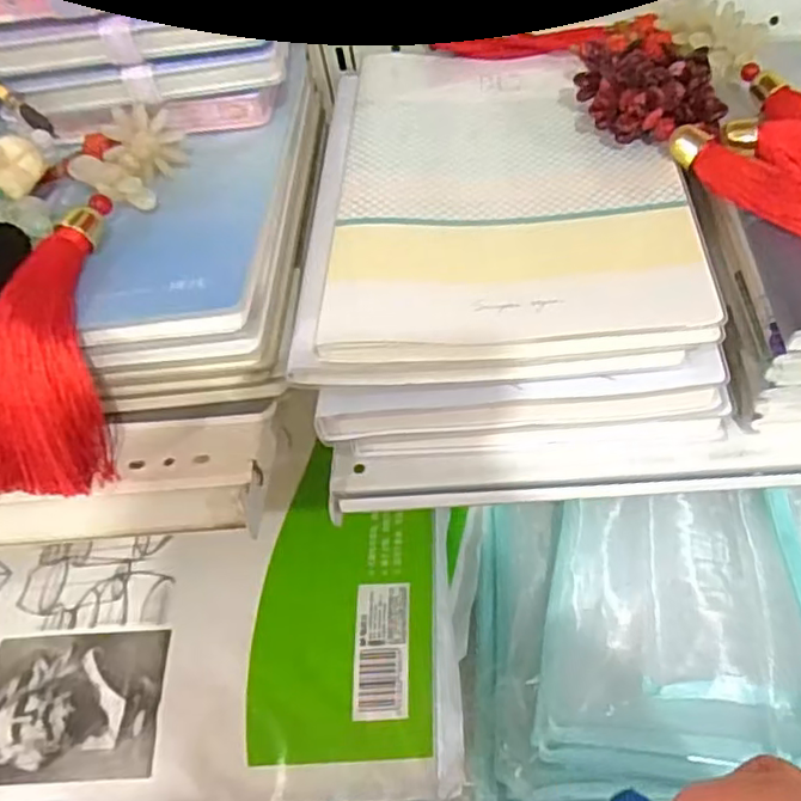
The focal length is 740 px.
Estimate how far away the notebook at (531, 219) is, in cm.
39.9
